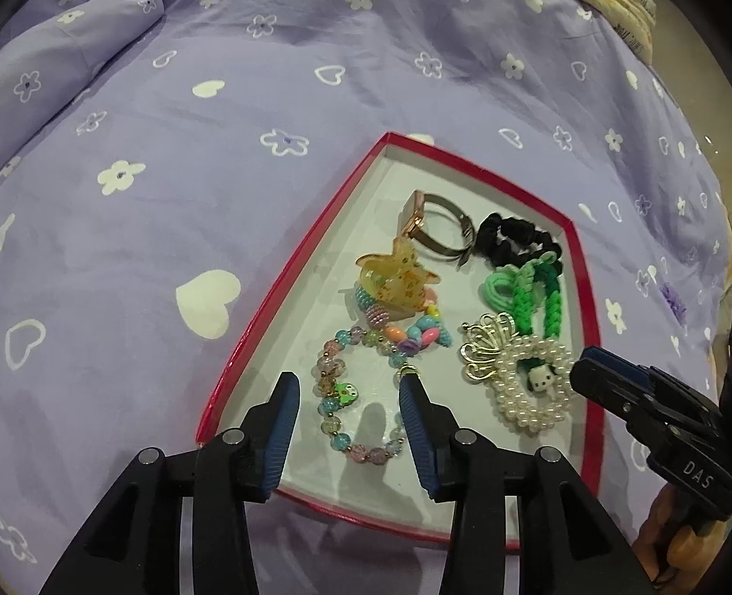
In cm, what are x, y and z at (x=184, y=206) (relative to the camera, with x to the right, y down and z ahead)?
(-12.0, -6.2, 16.3)

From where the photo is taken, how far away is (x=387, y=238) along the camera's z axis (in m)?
0.20

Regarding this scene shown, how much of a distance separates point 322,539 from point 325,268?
0.485 feet

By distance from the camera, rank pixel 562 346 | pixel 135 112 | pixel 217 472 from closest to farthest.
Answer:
pixel 217 472, pixel 562 346, pixel 135 112

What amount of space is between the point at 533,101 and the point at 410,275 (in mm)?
416

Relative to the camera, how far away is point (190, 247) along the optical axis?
15.2 centimetres

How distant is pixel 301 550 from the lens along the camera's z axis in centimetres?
9.1

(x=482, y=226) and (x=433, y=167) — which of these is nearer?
(x=482, y=226)

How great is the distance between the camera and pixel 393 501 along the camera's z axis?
4.62 inches

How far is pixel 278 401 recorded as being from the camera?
9.2cm

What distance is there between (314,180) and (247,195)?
0.05m

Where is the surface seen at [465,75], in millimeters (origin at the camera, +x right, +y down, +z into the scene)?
(145, -312, 314)

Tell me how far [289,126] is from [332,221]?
0.409 feet

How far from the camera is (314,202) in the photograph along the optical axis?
19.6cm

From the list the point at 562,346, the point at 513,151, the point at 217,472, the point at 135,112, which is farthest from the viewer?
the point at 513,151

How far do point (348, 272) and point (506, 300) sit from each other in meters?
0.11

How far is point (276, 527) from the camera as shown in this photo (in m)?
0.10

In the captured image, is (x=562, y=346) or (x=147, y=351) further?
(x=562, y=346)

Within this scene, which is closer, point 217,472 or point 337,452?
point 217,472

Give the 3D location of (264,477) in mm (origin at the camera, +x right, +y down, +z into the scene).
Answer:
(-27, 48, 65)

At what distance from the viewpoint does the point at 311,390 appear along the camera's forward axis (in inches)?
5.41

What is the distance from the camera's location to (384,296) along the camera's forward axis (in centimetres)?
15.2

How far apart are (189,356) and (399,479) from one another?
120mm
